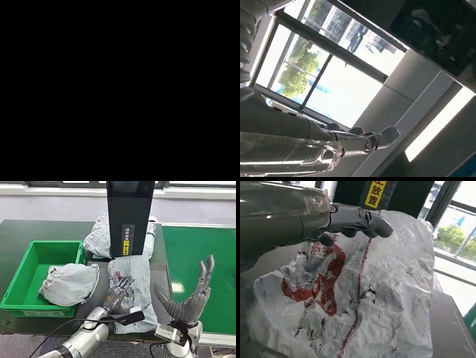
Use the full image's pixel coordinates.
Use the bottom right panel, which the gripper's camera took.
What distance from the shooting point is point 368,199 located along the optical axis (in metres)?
0.241

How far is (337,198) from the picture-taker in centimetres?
24.7

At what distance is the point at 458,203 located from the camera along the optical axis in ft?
5.978

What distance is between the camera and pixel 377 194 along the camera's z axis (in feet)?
0.773

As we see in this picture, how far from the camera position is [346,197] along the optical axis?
9.54 inches

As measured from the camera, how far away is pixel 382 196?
23.6cm

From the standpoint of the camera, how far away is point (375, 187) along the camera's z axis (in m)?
0.232
